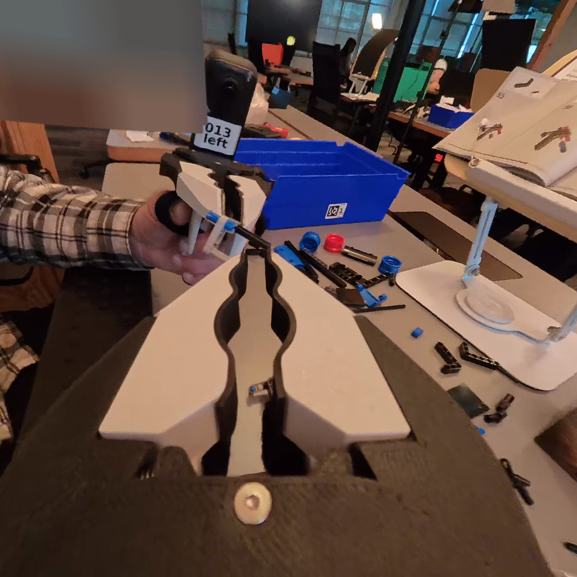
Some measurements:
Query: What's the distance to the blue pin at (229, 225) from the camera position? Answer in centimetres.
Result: 16.6 centimetres
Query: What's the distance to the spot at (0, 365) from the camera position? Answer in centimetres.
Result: 33.6 centimetres
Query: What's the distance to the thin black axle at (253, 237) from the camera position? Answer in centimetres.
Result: 17.4 centimetres
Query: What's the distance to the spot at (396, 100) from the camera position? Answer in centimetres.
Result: 257.1 centimetres
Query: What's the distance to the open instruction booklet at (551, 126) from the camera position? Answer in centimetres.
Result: 38.5 centimetres
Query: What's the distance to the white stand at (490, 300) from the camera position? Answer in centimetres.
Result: 48.8 centimetres
